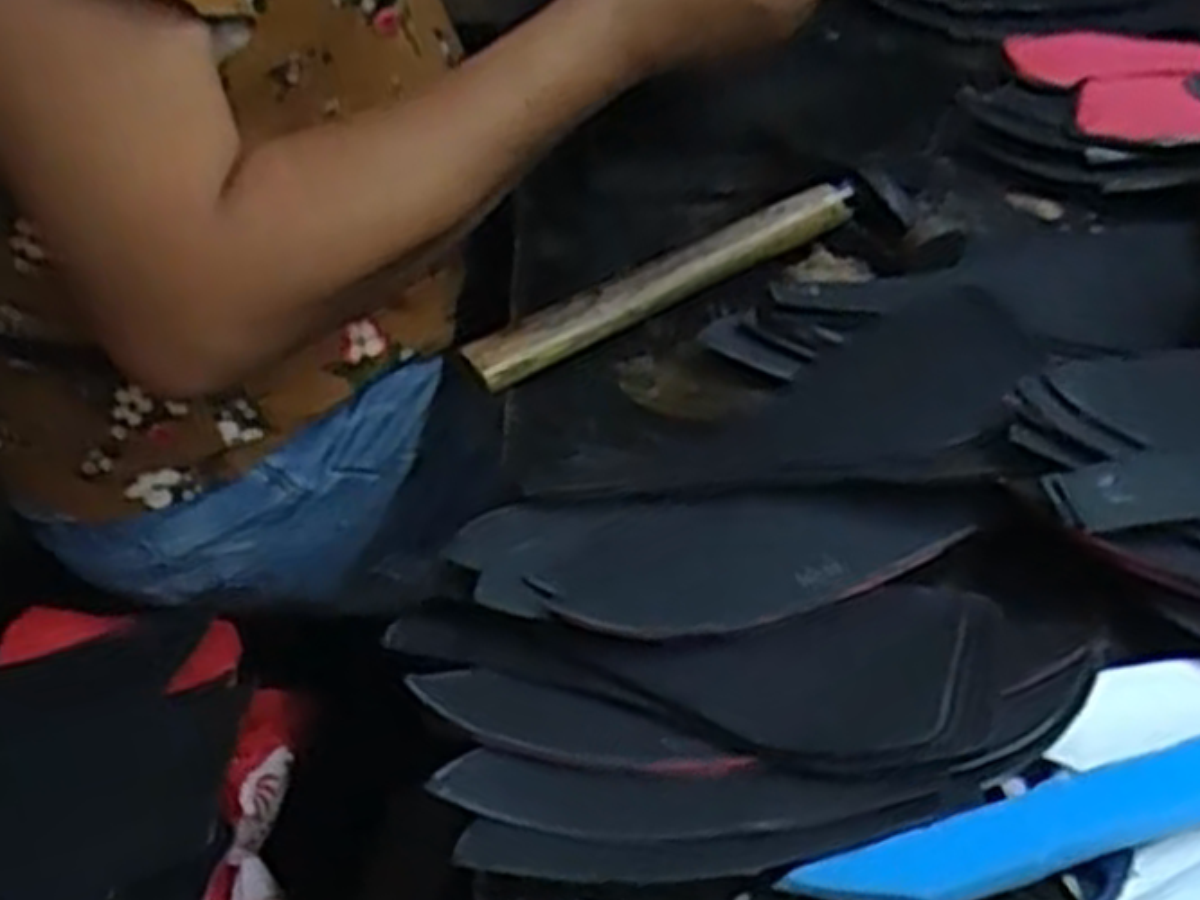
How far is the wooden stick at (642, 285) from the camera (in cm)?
64.9
